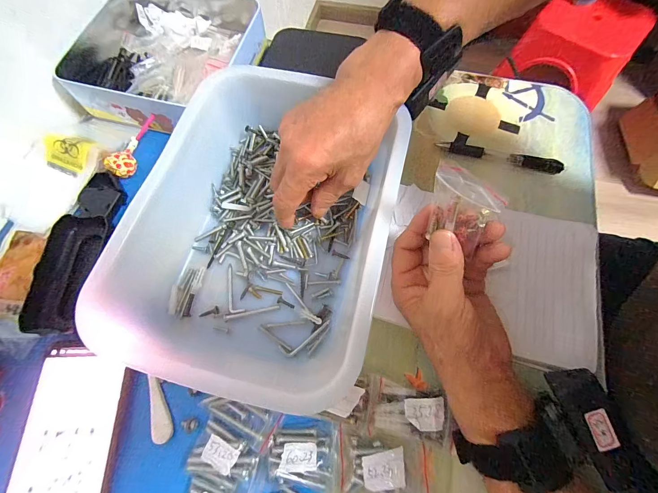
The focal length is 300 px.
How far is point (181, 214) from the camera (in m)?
0.246
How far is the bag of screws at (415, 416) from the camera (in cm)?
23.9
